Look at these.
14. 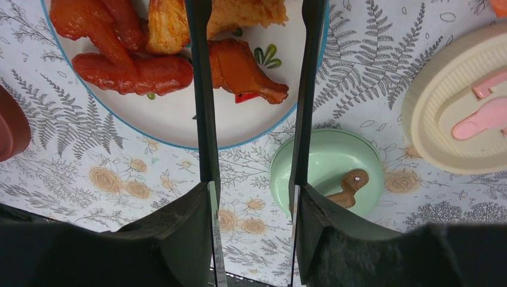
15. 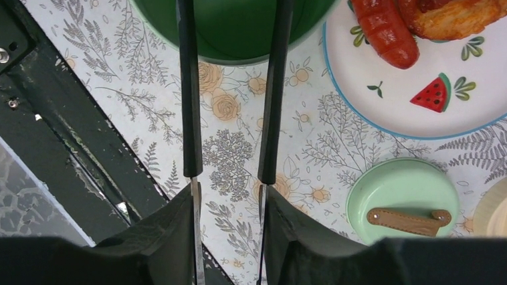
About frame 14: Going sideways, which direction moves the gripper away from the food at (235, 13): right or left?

right

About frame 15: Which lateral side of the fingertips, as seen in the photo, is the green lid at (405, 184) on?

right

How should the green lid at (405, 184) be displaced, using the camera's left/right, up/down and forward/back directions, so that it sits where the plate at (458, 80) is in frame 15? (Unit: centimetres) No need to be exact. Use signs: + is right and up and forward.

(4, 10, -2)

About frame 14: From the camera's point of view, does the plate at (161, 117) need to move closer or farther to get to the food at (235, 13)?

closer

